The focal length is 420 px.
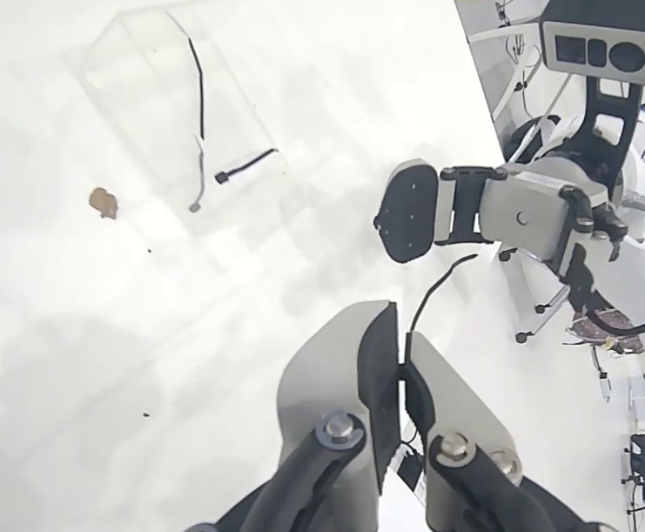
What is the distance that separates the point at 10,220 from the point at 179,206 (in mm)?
73

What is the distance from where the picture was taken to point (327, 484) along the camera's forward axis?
0.074 meters

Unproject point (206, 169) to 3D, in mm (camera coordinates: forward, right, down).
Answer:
(255, -63, -52)

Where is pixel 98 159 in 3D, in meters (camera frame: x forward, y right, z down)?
(0.215, -0.100, -0.047)

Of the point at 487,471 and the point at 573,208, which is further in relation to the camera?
the point at 573,208

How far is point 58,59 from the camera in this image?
8.38 inches

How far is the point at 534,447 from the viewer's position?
2269 millimetres

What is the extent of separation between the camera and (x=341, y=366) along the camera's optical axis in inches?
4.05

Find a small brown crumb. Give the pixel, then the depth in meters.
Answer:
(104,202), 0.212 meters

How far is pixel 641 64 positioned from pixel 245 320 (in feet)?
0.796

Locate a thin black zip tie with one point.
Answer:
(433, 290)

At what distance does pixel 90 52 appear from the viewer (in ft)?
0.734

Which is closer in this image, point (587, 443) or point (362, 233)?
point (362, 233)

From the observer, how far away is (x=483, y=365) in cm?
201.1

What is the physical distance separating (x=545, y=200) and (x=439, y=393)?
18.0 cm

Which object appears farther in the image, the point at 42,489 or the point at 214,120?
the point at 214,120

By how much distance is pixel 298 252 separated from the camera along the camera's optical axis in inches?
11.46

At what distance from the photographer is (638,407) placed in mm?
4167

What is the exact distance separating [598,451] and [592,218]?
407.0cm
